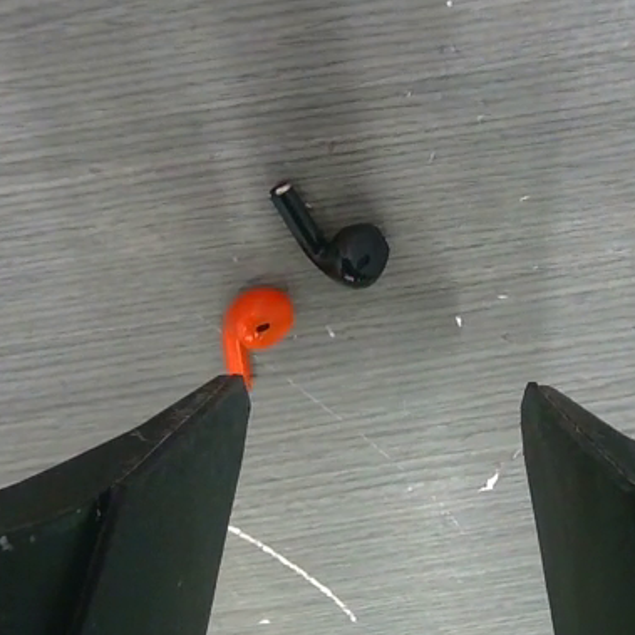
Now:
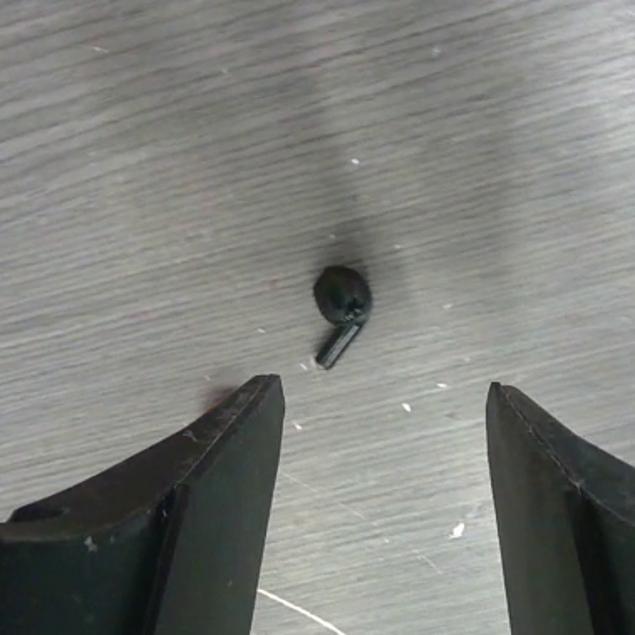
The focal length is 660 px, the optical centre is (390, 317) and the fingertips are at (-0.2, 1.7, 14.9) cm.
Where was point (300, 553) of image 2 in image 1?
[308, 497]
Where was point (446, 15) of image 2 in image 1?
out of view
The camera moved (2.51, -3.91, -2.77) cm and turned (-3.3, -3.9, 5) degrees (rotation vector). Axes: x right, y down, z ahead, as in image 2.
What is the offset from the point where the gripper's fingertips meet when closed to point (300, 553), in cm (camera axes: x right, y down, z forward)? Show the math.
In image 1: (308, 497)
Lens distortion: small
With the camera's turn undone = (308, 497) rotated by (3.3, 3.9, -5) degrees = (368, 460)
Disparity in y = 460 - 553 = -93 px
Pixels from centre = 460 - 317 = 143 px
Depth = (focal length * move down - pixels from centre * move ahead) / disparity = (660 * (-3.91) - 143 * (-2.77)) / (-93) = (-2580.6 - (-396.11)) / (-93) = -2184.49 / (-93) = 23.5 cm
Right of the camera = (x - centre x) * depth / focal length = (300 - 390) * 23.5 / 660 = -3.2 cm
Down from the camera = (y - centre y) * depth / focal length = (553 - 317) * 23.5 / 660 = 8.4 cm
Offset = (right, down, depth) - fingertips = (-3.2, 8.4, 23.5) - (-0.2, 1.7, 14.9) = (-3.0, 6.7, 8.6) cm
Between the fingers? no
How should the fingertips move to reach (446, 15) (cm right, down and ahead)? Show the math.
In image 1: out of view, so can't triangulate
Depth by eye ~ 15.1 cm
Right of the camera = (x - centre x) * depth / focal length = (446 - 390) * 15.1 / 660 = 1.3 cm
Down from the camera = (y - centre y) * depth / focal length = (15 - 317) * 15.1 / 660 = -6.9 cm
Offset = (right, down, depth) - fingertips = (1.3, -6.9, 15.1) - (-0.2, 1.7, 14.9) = (1.5, -8.6, 0.2) cm
Between the fingers? no
